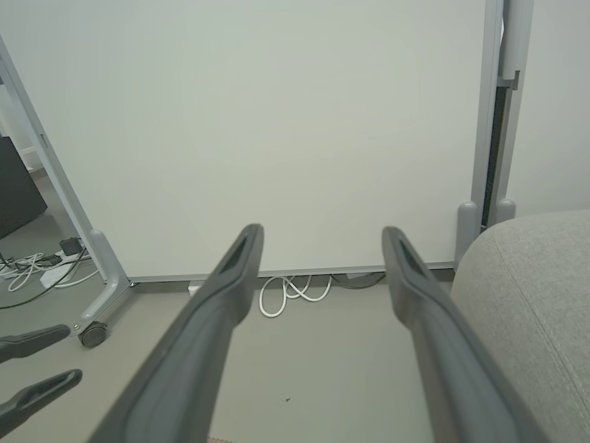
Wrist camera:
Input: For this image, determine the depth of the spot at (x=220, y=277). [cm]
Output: approximately 8.8 cm
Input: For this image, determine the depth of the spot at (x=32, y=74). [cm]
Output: approximately 68.7 cm
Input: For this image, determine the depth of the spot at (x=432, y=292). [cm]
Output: approximately 7.3 cm
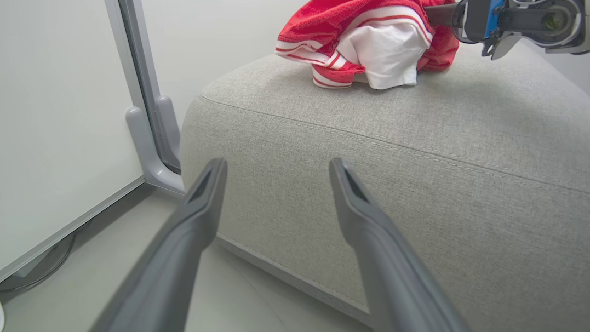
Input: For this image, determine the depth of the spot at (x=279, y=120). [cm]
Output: approximately 30.7 cm
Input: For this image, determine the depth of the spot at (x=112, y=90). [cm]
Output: approximately 50.2 cm
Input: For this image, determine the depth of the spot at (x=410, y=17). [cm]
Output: approximately 26.7 cm
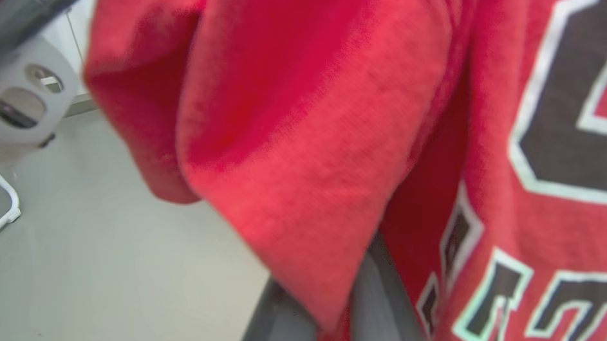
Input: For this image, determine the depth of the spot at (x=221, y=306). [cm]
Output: approximately 66.4 cm
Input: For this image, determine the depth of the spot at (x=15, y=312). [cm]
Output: approximately 63.2 cm
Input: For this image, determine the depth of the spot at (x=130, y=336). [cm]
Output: approximately 60.0 cm
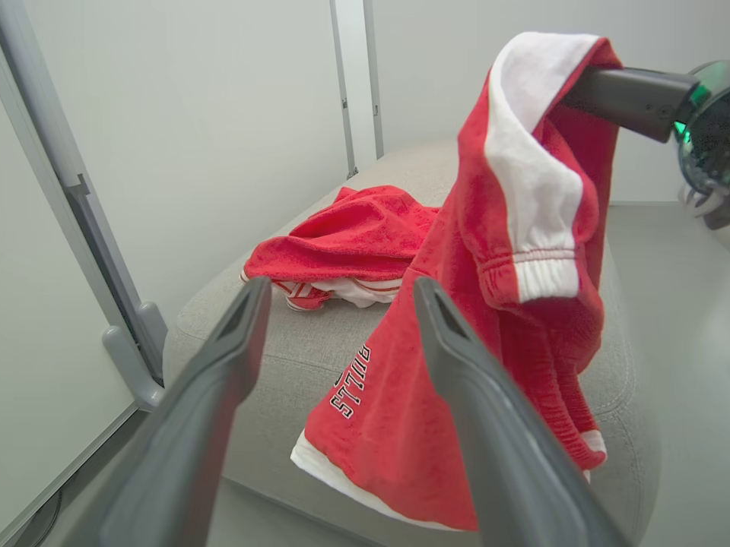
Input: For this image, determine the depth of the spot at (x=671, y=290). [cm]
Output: approximately 94.0 cm
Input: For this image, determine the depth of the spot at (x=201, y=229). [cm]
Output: approximately 84.0 cm
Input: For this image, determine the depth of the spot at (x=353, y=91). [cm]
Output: approximately 132.5 cm
